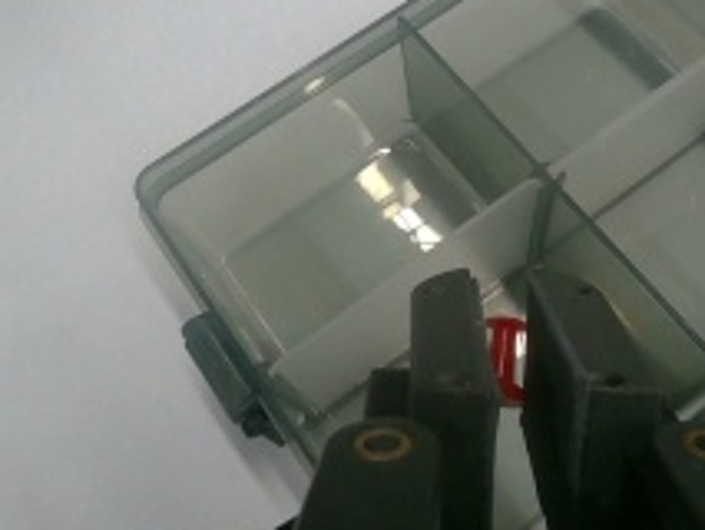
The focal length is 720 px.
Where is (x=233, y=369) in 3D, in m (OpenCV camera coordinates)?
(-0.022, 0.020, 0.136)

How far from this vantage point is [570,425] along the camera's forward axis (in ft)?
0.242

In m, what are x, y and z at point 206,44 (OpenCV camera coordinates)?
(-0.039, -0.061, 0.207)

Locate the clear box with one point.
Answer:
[279,154]

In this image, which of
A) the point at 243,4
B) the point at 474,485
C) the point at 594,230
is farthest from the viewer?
the point at 243,4

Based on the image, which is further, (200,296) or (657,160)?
(657,160)

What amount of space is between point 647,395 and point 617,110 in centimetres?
12.9

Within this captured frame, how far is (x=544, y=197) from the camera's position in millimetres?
134

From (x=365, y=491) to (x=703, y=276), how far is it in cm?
12.6

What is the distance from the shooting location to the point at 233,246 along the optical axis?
180mm

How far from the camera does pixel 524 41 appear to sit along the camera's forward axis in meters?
0.192

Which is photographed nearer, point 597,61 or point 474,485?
point 474,485

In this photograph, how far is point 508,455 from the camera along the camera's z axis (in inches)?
5.95

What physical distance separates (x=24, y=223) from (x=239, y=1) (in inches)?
3.31

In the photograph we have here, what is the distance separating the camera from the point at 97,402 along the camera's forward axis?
0.567ft

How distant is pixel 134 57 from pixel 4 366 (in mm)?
89

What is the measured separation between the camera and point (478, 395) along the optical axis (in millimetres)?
75

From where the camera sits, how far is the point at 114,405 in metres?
0.172

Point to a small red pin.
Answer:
(501, 356)
